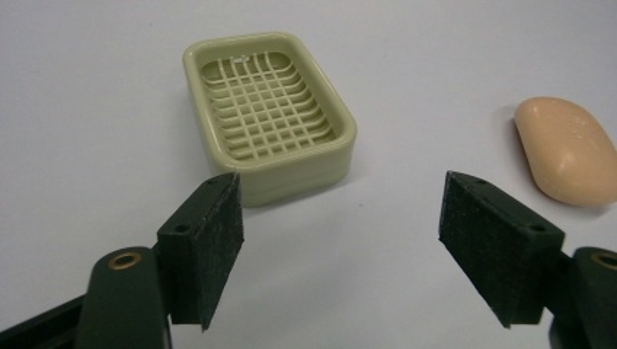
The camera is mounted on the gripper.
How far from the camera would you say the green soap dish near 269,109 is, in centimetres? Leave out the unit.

20.9

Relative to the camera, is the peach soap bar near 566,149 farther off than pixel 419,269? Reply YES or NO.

YES

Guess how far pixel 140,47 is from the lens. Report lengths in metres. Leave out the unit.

0.264

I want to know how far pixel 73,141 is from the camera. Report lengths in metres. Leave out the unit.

0.200

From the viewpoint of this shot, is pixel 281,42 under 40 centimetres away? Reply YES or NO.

YES

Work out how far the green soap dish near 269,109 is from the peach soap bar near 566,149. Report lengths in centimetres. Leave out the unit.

19.2

